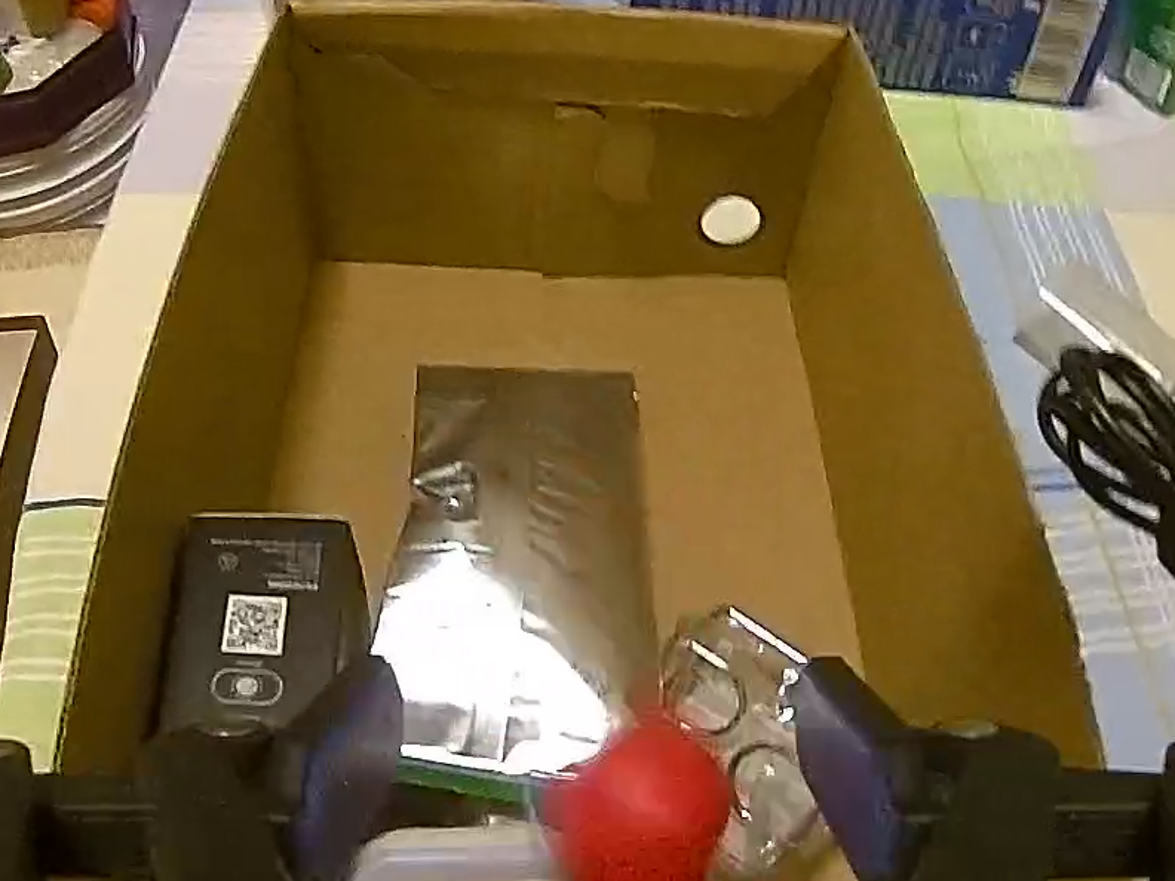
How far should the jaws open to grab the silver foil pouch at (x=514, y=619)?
7.9 centimeters
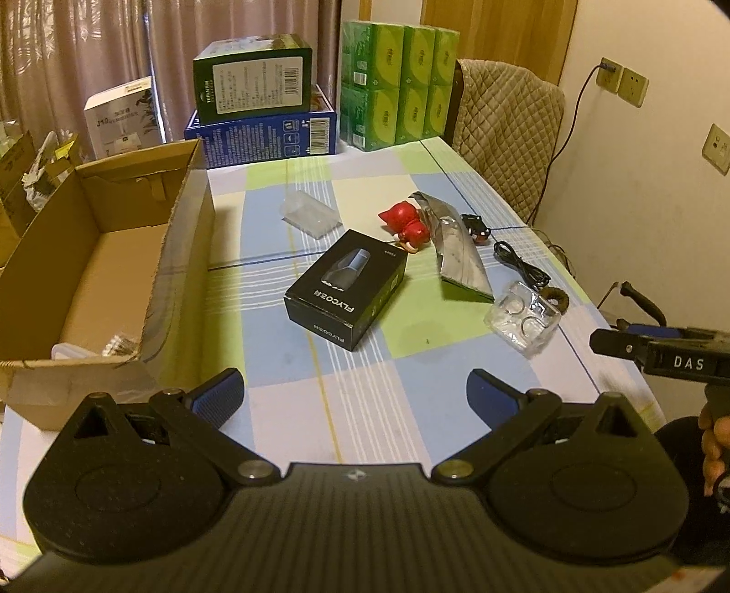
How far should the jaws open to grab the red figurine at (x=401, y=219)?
3.8 centimeters
